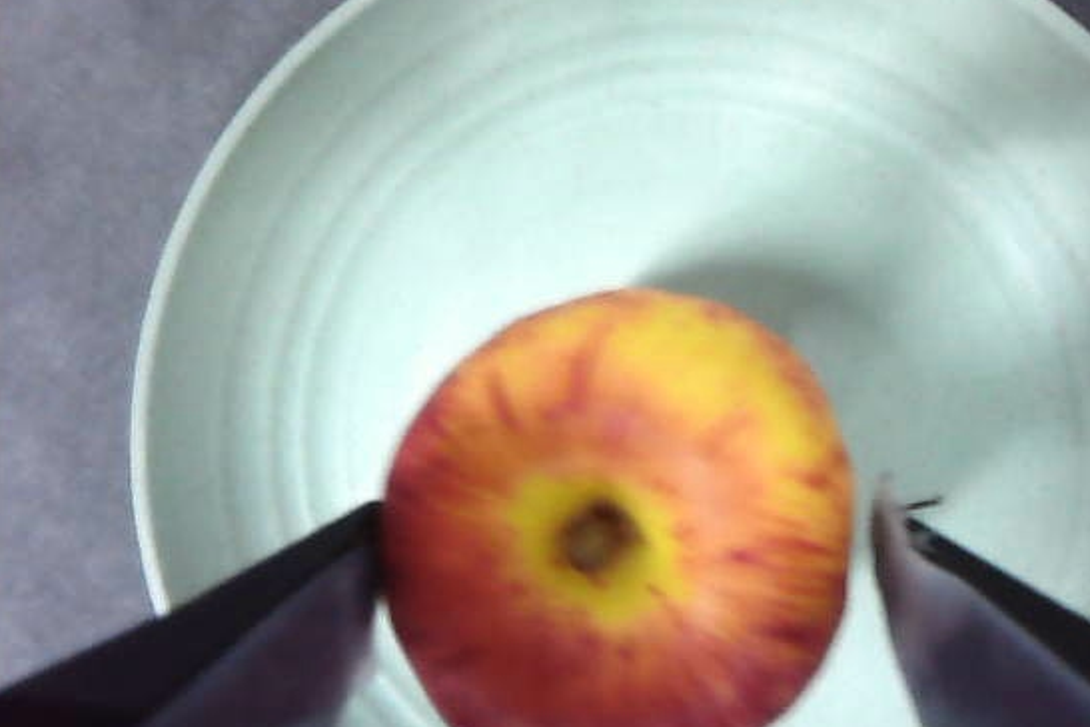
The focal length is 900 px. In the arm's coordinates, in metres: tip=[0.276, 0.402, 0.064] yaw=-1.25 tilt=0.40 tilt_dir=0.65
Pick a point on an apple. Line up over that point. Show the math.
Apple: at (619, 536)
Going straight down, the gripper lands at: (633, 526)
Gap right in the picture ~ 0.001 m
Gap up in the picture ~ 0.003 m
Picture right, in the arm's axes = (cos(yaw), sin(yaw)) = (cos(-1.25), sin(-1.25)) = (0.315, -0.949)
Picture up, in the arm's axes = (-sin(yaw), cos(yaw)) = (0.949, 0.315)
Move = gap right * picture right + gap up * picture up = 0.001 * (0.315, -0.949) + 0.003 * (0.949, 0.315) = (0.003, 0.000) m
Target = tip + move = (0.276, 0.402) + (0.003, 0.000) = (0.279, 0.402) m
Length of the move = sqrt(0.003**2 + 0.000**2) = 0.003 m
Lined up to begin with (within 0.02 m)? 0.003 < 0.02, so yes
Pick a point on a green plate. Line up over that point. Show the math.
Green plate: at (579, 116)
Going straight down, the gripper lands at: (633, 526)
Gap right in the picture ~ -0.018 m
Gap up in the picture ~ 0.073 m
Picture right, in the arm's axes = (cos(yaw), sin(yaw)) = (cos(-1.25), sin(-1.25)) = (0.315, -0.949)
Picture up, in the arm's axes = (-sin(yaw), cos(yaw)) = (0.949, 0.315)
Move = gap right * picture right + gap up * picture up = -0.018 * (0.315, -0.949) + 0.073 * (0.949, 0.315) = (0.064, 0.040) m
Target = tip + move = (0.276, 0.402) + (0.064, 0.040) = (0.340, 0.442) m
Length of the move = sqrt(0.064**2 + 0.040**2) = 0.075 m
Lined up to begin with (within 0.02 m)? 0.075 >= 0.02, so no
